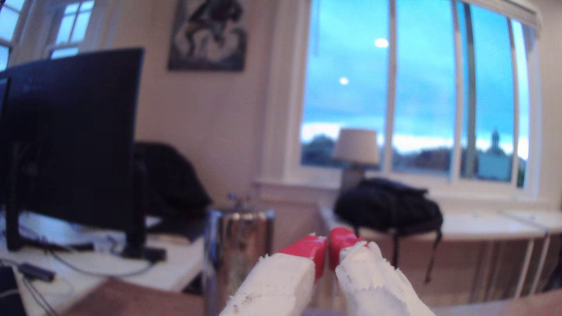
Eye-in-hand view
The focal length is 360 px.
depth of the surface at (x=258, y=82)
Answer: Around 1.65 meters
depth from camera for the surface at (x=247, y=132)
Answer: Around 1.67 meters
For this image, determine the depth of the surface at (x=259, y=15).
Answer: Around 1.64 meters
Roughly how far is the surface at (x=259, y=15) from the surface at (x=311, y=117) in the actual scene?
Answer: Around 0.57 meters
